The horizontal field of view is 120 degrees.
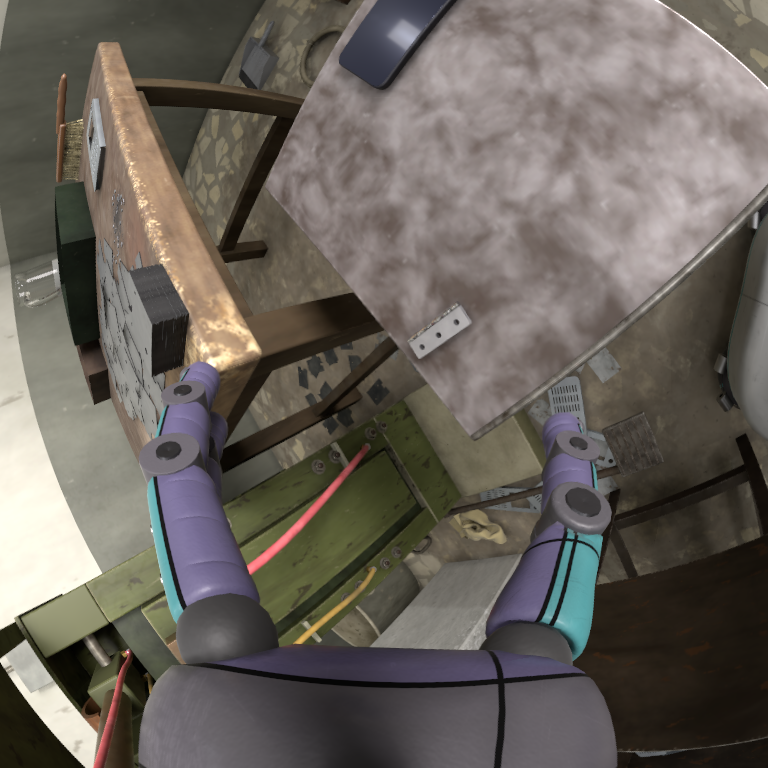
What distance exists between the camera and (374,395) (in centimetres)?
125.3

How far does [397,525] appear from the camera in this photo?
2.942 ft

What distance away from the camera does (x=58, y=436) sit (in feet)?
3.95

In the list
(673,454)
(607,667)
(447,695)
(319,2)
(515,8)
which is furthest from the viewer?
(319,2)

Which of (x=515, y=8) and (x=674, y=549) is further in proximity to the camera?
(x=674, y=549)

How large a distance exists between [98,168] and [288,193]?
1.338 ft

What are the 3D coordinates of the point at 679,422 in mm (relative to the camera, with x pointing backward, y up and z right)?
(-653, -90, 688)

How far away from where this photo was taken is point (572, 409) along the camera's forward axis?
0.81 meters

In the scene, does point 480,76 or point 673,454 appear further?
point 673,454

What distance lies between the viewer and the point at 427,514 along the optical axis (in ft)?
3.08

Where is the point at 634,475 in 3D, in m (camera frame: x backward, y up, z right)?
(-0.760, -0.233, 0.639)

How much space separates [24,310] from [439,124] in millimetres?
2209

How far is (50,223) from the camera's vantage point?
4.123 ft

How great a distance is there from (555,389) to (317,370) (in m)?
0.89

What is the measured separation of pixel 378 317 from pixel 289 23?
1.52 meters

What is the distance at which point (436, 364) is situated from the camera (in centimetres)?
28.6

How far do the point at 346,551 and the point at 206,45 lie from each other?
2019 millimetres

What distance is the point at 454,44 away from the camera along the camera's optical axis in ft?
0.58

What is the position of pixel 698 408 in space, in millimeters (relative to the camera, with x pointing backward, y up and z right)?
(-614, -56, 716)

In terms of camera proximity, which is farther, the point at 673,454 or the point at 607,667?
the point at 673,454

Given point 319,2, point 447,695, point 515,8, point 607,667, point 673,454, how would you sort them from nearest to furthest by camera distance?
point 447,695
point 515,8
point 607,667
point 673,454
point 319,2

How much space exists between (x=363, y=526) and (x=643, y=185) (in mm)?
781

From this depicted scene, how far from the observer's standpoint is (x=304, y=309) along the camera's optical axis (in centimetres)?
44.4
